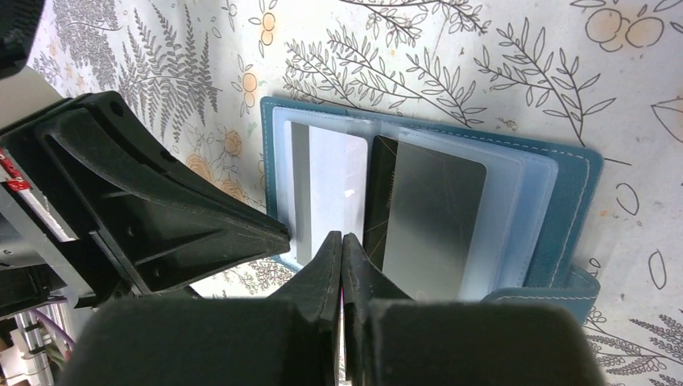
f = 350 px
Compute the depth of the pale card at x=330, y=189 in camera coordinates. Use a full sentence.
The pale card at x=330, y=189 sits 171mm from the camera.

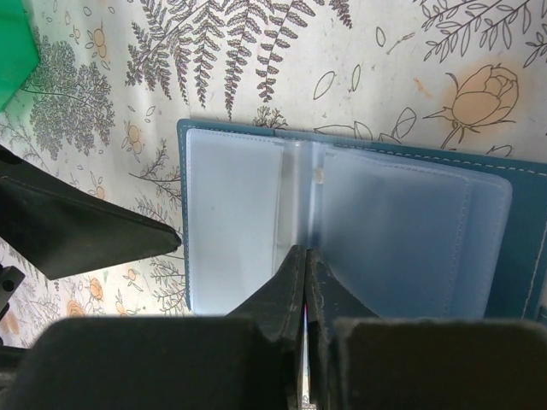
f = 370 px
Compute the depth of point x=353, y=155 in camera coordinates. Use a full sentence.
Point x=353, y=155 sits 130mm from the camera.

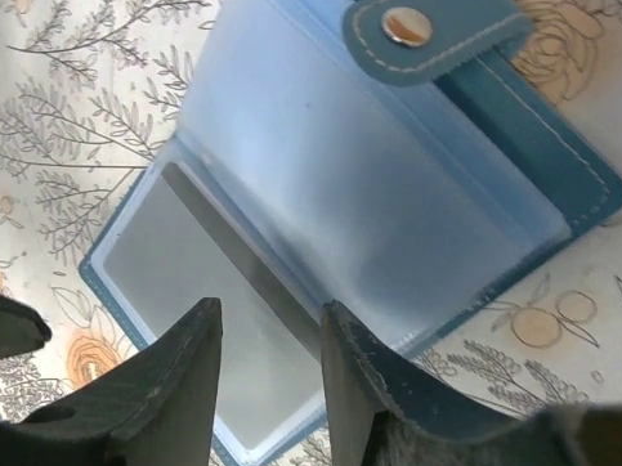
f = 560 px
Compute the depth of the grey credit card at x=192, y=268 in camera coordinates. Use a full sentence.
The grey credit card at x=192, y=268 sits 180mm from the camera.

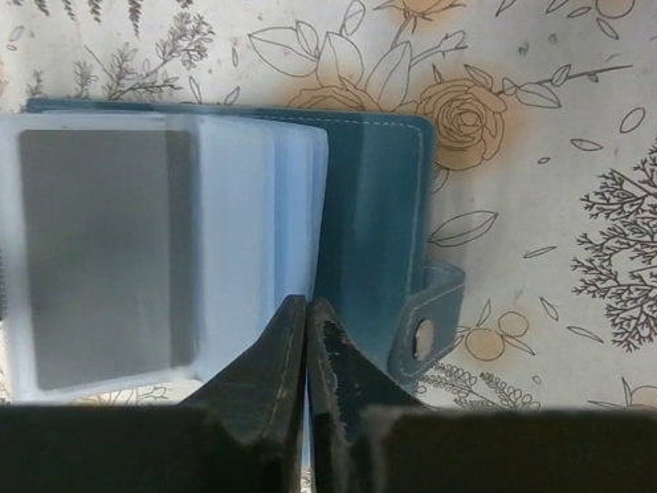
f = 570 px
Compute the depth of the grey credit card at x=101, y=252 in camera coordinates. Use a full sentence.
The grey credit card at x=101, y=252 sits 178mm from the camera.

